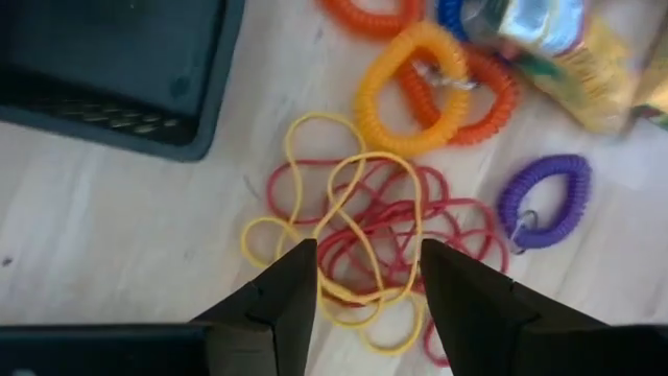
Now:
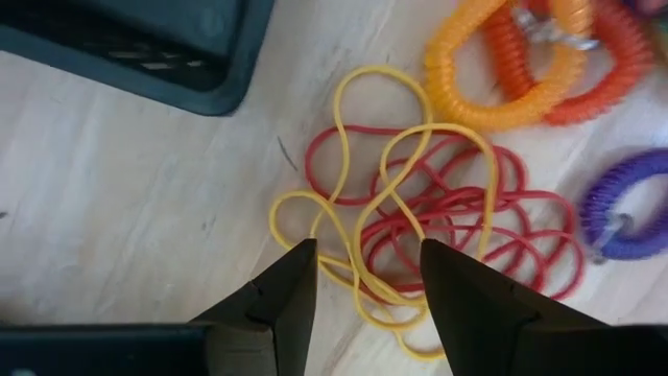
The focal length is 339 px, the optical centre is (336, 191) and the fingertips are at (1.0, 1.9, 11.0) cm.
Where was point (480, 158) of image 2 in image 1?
[408, 176]
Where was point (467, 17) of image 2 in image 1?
[379, 71]
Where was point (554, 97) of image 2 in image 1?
[453, 125]
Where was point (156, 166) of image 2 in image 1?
[142, 209]
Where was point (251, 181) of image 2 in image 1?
[223, 213]
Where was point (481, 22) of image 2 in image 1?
[391, 74]
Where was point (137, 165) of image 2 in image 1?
[125, 209]
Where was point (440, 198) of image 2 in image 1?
[380, 212]
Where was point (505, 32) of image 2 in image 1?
[412, 79]
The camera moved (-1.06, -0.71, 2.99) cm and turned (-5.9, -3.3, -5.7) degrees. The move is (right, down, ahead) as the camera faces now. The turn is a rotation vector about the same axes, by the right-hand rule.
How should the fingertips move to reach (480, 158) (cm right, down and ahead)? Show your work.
In image 1: (408, 176)
Lens distortion: small
With the camera's turn undone = (408, 176) rotated by (5.9, 3.3, 5.7) degrees = (432, 149)
Parallax in x = 432 − 480 = -48 px
Pixels from centre = 432 − 336 = 96 px
Depth = (focal length × move right − pixels from centre × move ahead) ÷ parallax = (339 × (-1.06) − 96 × 2.99) ÷ (-48) = (-359.34 − 287.04) ÷ (-48) = -646.38 ÷ (-48) = 13.5 cm
Right of the camera = (x − centre x) × depth ÷ focal length = (480 − 336) × 13.5 ÷ 339 = 5.7 cm
Down from the camera = (y − centre y) × depth ÷ focal length = (158 − 191) × 13.5 ÷ 339 = -1.3 cm
Offset = (right, down, depth) − fingertips = (5.7, -1.3, 13.5) − (1.0, 1.9, 11.0) = (4.7, -3.2, 2.5) cm
Between the fingers? no
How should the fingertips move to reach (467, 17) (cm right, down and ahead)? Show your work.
In image 1: (379, 71)
Lens distortion: small
With the camera's turn undone = (379, 71) rotated by (5.9, 3.3, 5.7) degrees = (415, 35)
Parallax in x = 415 − 467 = -52 px
Pixels from centre = 415 − 336 = 79 px
Depth = (focal length × move right − pixels from centre × move ahead) ÷ parallax = (339 × (-1.06) − 79 × 2.99) ÷ (-52) = (-359.34 − 236.21) ÷ (-52) = -595.55 ÷ (-52) = 11.5 cm
Right of the camera = (x − centre x) × depth ÷ focal length = (467 − 336) × 11.5 ÷ 339 = 4.4 cm
Down from the camera = (y − centre y) × depth ÷ focal length = (17 − 191) × 11.5 ÷ 339 = -5.9 cm
Offset = (right, down, depth) − fingertips = (4.4, -5.9, 11.5) − (1.0, 1.9, 11.0) = (3.4, -7.8, 0.5) cm
Between the fingers? no
